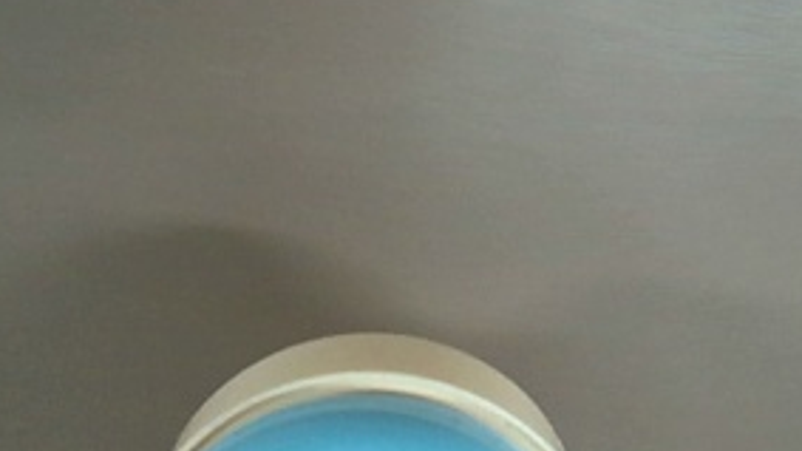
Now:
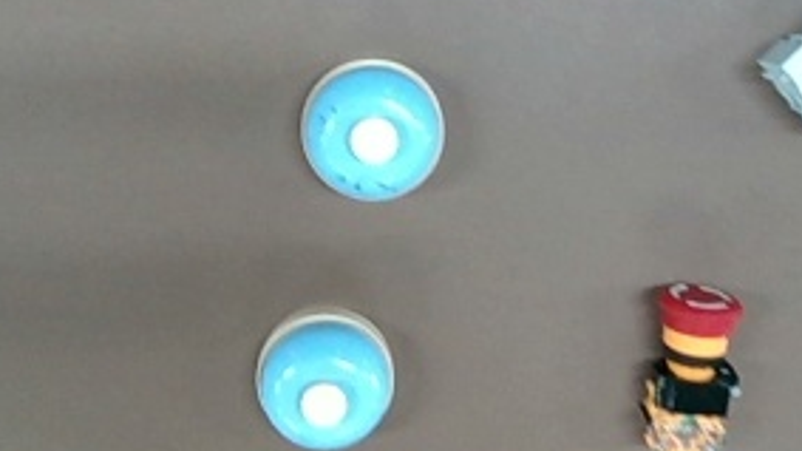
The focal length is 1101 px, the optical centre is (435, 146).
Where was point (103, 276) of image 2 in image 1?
out of view
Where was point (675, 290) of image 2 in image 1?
out of view
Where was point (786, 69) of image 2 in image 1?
out of view
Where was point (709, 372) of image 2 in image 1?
out of view
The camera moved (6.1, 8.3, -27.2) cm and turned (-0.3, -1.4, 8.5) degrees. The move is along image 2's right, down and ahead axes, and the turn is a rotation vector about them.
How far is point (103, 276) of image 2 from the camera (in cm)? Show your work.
In image 1: out of view, so can't triangulate
Depth by eye ≈ 51.0 cm
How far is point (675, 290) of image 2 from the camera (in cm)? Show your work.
In image 1: out of view, so can't triangulate
Depth by eye ≈ 51.1 cm
